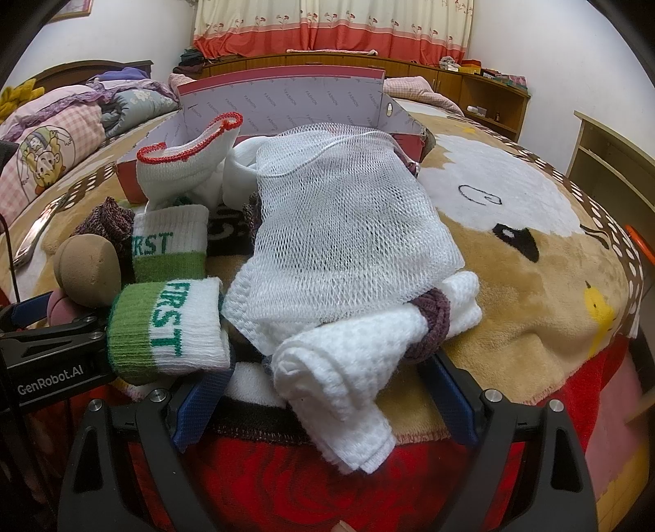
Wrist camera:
the point at 345,327 z-depth: 7.0cm
the point at 370,314 z-depth: 7.6cm
the point at 411,457 z-depth: 8.2cm
the point at 414,279 z-depth: 8.2cm
the point at 516,141 z-depth: 138.4cm
the point at 380,261 z-depth: 8.7cm
